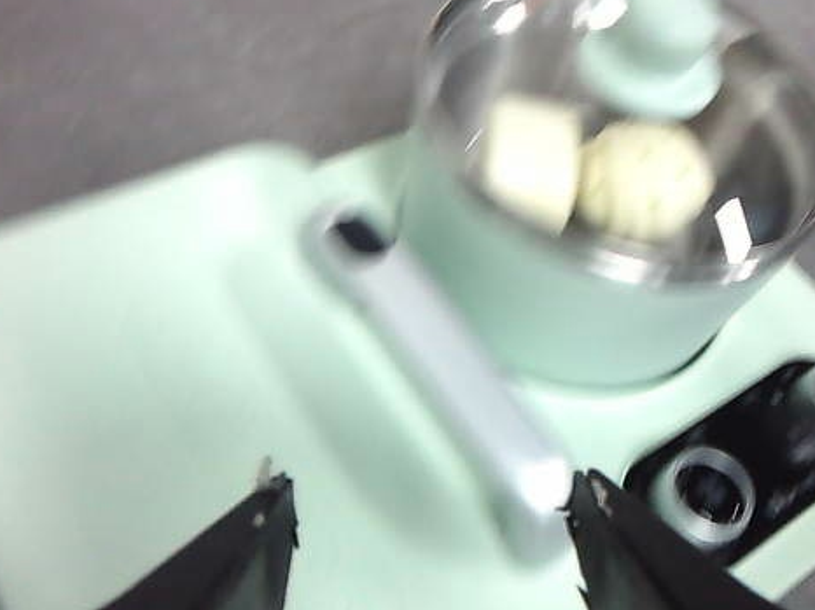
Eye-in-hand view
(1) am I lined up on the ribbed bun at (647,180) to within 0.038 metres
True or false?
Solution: false
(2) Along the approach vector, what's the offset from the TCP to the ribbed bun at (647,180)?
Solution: That'd be 0.20 metres.
